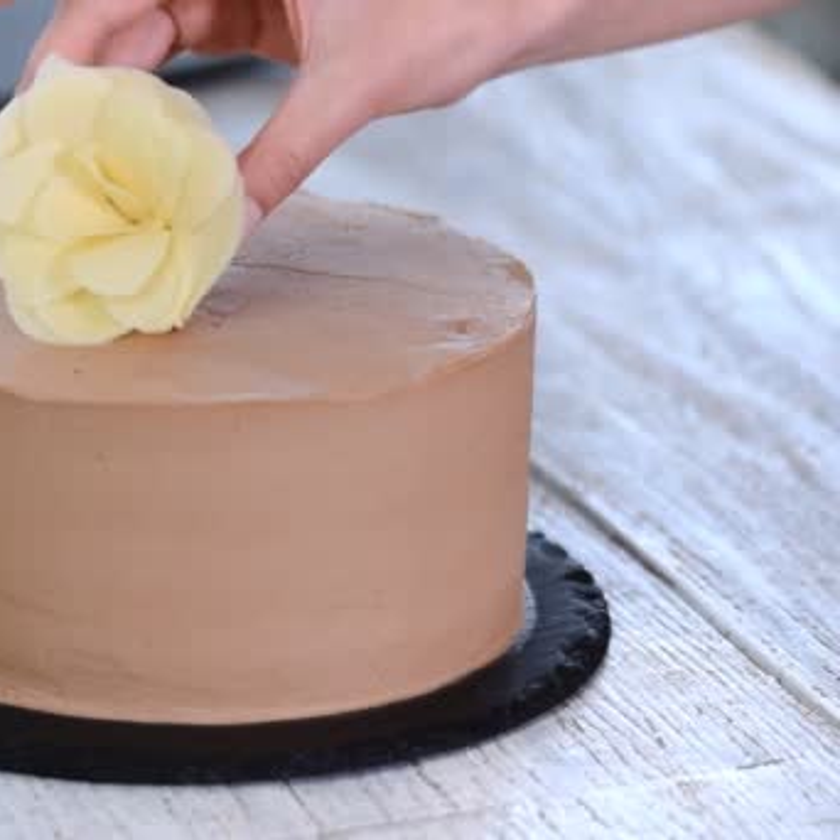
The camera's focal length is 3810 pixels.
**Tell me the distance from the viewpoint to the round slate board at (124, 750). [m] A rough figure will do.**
Close to 0.97 m.

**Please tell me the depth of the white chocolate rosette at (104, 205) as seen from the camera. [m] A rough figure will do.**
The depth is 0.98 m.

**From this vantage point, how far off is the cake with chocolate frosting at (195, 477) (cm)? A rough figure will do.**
Roughly 95 cm.

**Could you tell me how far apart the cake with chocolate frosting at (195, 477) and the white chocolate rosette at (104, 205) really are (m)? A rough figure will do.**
roughly 0.08 m

